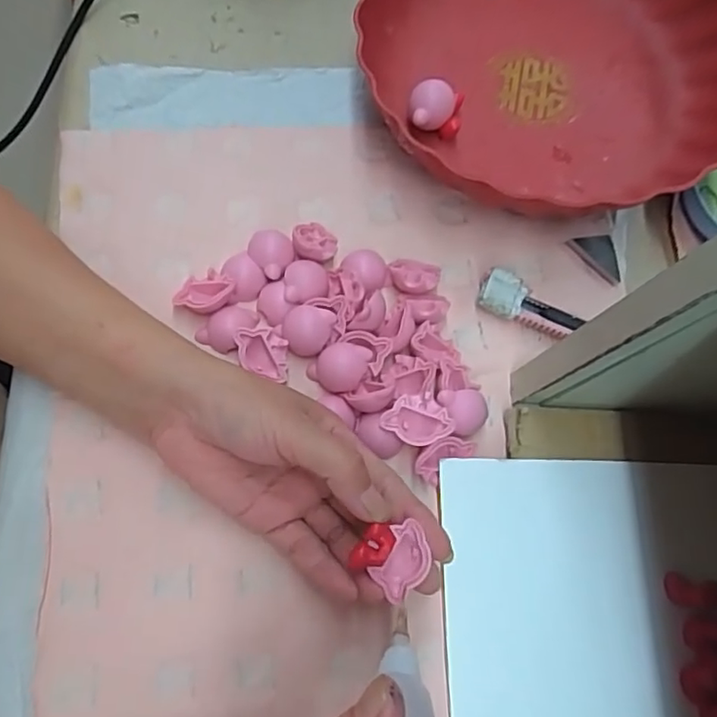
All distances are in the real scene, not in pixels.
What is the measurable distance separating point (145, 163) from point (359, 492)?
25.7 cm

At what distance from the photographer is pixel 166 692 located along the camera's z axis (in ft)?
0.903

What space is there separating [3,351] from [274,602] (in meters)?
0.194

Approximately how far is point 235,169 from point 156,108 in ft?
0.219

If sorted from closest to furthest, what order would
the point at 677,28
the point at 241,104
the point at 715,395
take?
the point at 715,395, the point at 241,104, the point at 677,28

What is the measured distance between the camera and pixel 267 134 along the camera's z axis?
0.400 metres

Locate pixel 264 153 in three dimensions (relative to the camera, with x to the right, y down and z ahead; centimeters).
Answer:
(-6.4, -13.5, 39.6)

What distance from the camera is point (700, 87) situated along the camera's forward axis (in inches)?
17.22

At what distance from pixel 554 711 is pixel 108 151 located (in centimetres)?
45.5

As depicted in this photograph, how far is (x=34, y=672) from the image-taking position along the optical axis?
0.264m

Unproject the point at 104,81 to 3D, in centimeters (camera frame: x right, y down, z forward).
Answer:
(-16.7, -18.1, 38.3)

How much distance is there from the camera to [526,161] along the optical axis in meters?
0.414

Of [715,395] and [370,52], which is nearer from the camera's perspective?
[715,395]

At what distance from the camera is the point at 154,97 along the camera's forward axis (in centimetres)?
38.8

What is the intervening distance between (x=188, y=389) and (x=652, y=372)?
22.0 cm

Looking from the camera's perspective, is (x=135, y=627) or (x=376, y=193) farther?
(x=376, y=193)

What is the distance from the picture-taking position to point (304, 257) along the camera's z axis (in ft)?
1.172

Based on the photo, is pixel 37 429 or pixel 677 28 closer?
pixel 37 429

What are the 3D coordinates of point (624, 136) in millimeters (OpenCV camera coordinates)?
(173, -146, 428)

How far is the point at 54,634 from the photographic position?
0.272 metres

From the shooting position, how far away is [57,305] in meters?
0.285

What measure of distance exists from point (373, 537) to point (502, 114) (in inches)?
11.96

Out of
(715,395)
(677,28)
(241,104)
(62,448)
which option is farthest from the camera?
(677,28)
